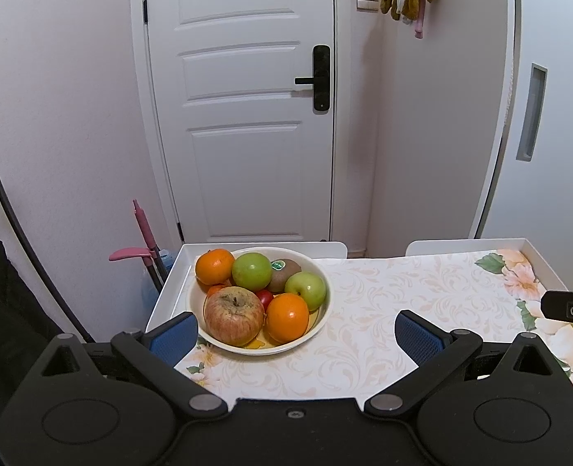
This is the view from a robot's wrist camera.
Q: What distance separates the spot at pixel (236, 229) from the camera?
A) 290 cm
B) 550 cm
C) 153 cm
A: C
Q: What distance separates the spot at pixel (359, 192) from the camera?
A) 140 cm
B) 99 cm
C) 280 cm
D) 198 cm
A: A
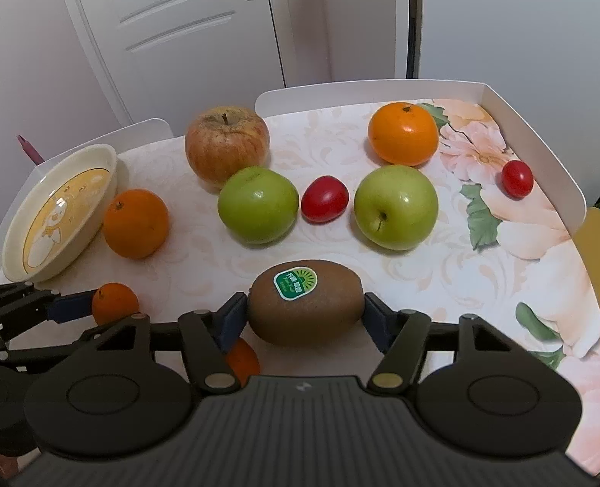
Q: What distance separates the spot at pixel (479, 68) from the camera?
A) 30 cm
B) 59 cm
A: A
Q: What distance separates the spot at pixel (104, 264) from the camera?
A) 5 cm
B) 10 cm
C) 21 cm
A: C
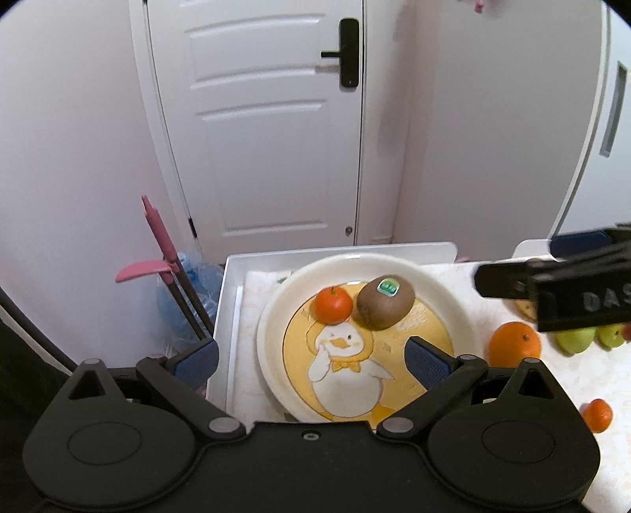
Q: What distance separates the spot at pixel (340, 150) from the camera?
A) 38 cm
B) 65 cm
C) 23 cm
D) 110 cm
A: D
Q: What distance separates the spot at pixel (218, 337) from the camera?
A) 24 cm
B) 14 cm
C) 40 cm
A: A
